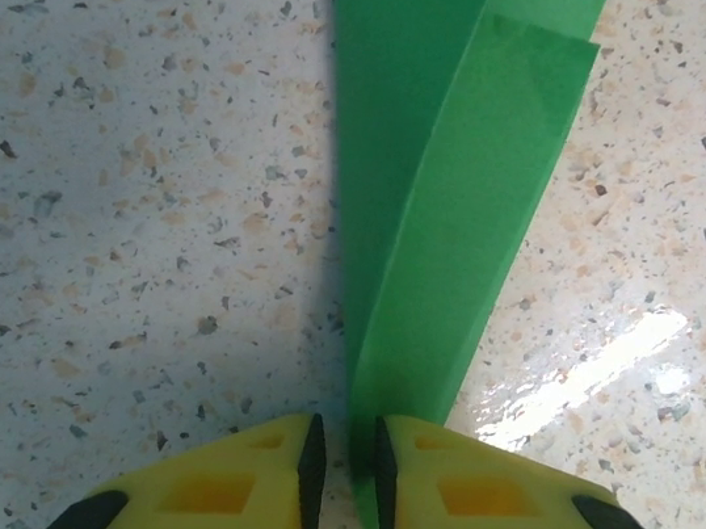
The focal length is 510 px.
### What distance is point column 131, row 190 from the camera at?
Approximately 91 millimetres.

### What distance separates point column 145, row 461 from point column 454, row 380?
Approximately 59 millimetres.

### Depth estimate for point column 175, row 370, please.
Approximately 93 millimetres.

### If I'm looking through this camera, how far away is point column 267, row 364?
Approximately 93 millimetres.

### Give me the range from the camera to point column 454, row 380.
Approximately 94 millimetres.

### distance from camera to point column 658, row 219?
Approximately 96 millimetres.

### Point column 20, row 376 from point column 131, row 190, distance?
Approximately 39 millimetres.

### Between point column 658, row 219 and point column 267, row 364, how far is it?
Approximately 77 millimetres.

